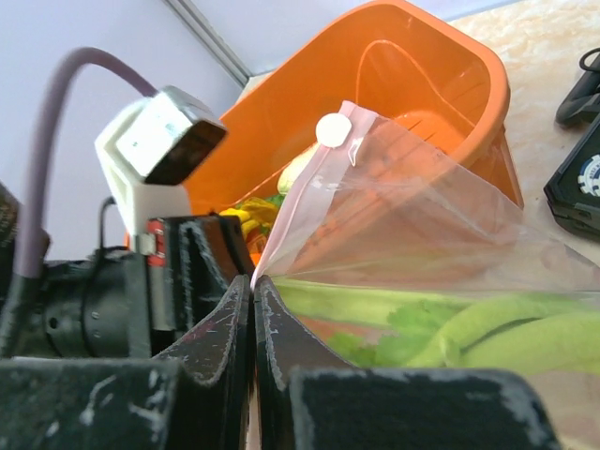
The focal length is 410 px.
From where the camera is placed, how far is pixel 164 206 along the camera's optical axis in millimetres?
193

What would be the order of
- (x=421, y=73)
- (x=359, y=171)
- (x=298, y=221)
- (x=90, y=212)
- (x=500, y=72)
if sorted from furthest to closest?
(x=90, y=212), (x=421, y=73), (x=500, y=72), (x=359, y=171), (x=298, y=221)

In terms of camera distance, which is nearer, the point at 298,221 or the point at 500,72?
the point at 298,221

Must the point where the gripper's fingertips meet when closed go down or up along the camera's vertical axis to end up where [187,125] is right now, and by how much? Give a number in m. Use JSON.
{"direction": "up", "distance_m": 0.065}

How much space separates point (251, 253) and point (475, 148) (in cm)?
33.9

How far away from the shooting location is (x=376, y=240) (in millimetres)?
193

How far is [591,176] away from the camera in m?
0.322

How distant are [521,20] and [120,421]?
2.084ft

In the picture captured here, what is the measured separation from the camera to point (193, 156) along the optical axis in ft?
0.640

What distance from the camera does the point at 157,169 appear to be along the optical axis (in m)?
0.181

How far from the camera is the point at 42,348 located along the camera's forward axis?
19.2 centimetres

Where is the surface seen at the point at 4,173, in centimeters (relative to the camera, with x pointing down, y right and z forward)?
(-8.5, -49.3, 63.0)

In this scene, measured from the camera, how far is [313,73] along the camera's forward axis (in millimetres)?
476

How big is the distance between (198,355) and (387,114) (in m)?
0.487

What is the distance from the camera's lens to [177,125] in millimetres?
175

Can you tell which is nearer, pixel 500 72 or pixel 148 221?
pixel 148 221

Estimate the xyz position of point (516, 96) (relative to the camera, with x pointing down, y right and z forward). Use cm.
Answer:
(-14.2, 23.7, 46.7)

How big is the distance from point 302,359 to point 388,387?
0.046 m

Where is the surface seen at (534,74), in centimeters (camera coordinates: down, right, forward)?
(-16.6, 25.7, 46.8)

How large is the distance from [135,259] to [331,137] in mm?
105

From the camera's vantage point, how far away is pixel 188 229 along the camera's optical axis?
179 millimetres

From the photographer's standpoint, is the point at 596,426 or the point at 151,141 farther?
the point at 596,426

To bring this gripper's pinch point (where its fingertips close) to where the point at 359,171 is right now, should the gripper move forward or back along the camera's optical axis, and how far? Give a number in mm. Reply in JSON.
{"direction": "forward", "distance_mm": 45}

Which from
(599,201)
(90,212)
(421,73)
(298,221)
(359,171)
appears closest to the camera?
(298,221)

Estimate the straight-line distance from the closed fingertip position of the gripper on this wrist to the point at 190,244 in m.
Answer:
0.046

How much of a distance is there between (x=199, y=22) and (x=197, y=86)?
131mm

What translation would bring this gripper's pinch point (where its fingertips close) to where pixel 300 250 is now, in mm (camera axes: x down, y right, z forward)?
(-11, 17, 18)
